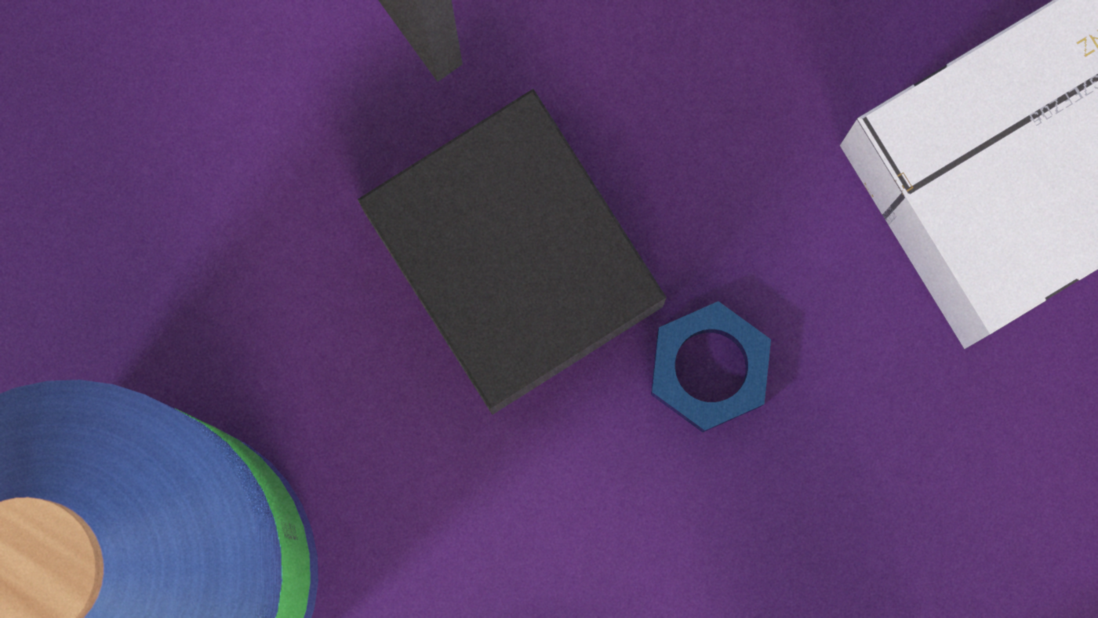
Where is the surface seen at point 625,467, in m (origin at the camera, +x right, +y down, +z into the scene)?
(0.022, 0.046, 1.163)

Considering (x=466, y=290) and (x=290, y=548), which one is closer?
(x=290, y=548)

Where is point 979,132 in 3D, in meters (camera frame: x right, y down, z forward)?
(0.117, -0.048, 1.099)

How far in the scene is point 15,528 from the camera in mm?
851

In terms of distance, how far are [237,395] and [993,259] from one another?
22.5 cm

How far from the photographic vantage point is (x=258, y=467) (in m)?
1.052

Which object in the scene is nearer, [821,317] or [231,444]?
[231,444]

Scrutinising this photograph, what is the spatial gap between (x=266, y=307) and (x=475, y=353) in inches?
2.97

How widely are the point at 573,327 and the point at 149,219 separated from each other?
0.439 ft

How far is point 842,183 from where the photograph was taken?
45.99 inches

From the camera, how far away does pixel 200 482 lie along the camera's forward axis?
3.009 ft

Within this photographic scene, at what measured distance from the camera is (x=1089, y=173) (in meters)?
1.098

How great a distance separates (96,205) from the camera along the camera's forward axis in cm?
116.8

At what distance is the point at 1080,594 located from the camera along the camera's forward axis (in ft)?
3.806

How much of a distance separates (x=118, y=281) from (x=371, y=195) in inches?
3.47

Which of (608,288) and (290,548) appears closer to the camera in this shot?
(290,548)

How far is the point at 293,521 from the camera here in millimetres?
1082

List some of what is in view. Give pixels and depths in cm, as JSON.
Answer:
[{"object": "nut", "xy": [733, 331], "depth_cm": 114.8}]
